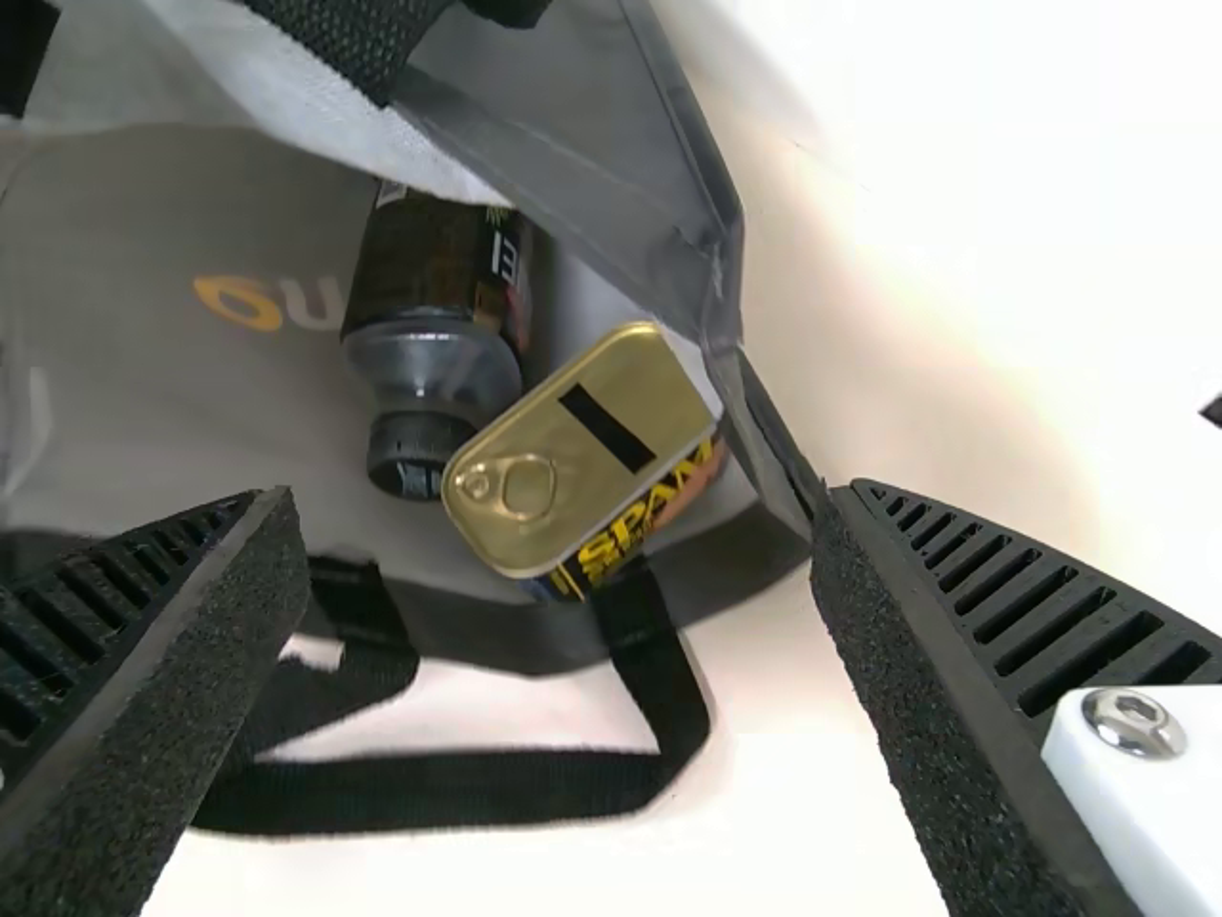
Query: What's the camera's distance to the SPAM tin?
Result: 10 inches.
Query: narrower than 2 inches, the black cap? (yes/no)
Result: Yes.
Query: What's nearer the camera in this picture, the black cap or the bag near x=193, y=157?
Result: The black cap.
